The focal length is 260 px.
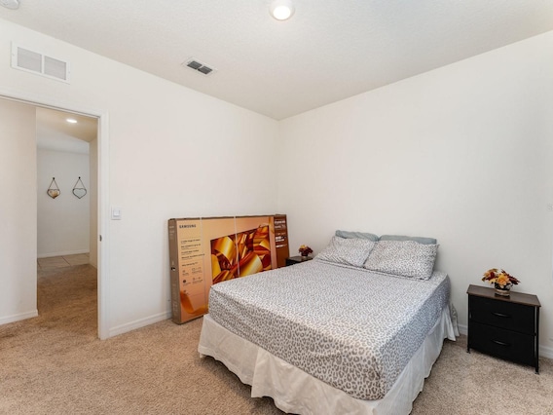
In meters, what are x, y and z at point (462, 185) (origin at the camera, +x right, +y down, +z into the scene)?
(1.80, -0.21, 2.58)

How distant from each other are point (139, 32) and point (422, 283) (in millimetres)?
3137

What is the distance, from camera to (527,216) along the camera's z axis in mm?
2287

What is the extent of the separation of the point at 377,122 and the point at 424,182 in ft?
2.97

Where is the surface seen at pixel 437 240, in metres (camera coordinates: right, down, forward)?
(1.65, 0.33, 2.74)

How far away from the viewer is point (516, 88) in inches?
91.8

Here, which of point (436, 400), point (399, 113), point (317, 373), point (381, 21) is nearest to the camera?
point (317, 373)

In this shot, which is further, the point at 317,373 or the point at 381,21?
the point at 381,21

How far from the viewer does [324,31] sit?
2126mm

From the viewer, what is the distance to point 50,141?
17.5 ft

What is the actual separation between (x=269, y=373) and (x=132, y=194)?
2106mm

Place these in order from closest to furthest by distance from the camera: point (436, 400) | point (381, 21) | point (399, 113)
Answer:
point (436, 400)
point (381, 21)
point (399, 113)

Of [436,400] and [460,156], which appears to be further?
[460,156]

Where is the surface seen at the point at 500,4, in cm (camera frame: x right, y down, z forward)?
(156, -142, 187)

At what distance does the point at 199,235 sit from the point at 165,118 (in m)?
1.36

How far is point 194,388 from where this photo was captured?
1.80m

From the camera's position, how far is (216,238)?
323 cm

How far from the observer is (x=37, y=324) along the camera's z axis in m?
2.69

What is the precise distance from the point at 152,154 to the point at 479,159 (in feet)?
10.6

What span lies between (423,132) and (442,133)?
0.60 ft

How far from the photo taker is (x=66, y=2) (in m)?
1.82

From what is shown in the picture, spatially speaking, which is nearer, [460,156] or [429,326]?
[429,326]

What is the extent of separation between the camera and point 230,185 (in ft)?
11.8
